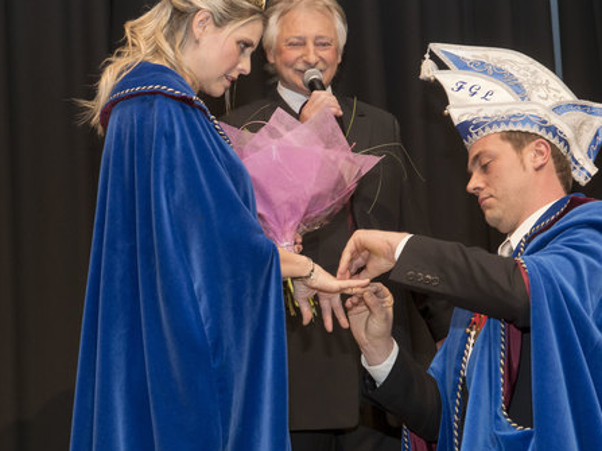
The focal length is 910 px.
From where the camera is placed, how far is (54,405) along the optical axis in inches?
124

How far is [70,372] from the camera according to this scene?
317 centimetres

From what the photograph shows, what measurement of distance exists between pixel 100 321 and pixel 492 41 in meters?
2.34

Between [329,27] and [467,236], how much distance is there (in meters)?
1.10

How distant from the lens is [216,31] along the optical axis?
213cm

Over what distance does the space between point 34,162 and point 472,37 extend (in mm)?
1751

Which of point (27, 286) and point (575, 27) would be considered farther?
point (575, 27)

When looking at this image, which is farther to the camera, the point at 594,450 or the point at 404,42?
the point at 404,42

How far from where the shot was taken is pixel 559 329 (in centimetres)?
176

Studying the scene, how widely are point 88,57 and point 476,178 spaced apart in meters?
1.68

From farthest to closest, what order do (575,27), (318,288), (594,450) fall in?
(575,27) → (318,288) → (594,450)

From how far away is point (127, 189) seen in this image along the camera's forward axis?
192 centimetres

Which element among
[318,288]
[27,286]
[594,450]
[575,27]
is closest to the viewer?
[594,450]

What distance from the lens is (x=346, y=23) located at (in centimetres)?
323

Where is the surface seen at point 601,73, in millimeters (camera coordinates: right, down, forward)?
(1266, -642, 3804)

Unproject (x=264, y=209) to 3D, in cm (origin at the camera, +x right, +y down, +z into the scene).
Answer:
(-8, -4, 214)

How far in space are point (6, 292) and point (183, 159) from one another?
1521 mm

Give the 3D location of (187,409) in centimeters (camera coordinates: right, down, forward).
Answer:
(-22, 36, 177)

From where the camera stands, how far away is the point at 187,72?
213 cm

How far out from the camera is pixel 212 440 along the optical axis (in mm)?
1777

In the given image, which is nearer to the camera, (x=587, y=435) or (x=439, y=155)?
(x=587, y=435)

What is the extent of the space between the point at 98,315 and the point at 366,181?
1.05 m

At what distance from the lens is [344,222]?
2.60 metres
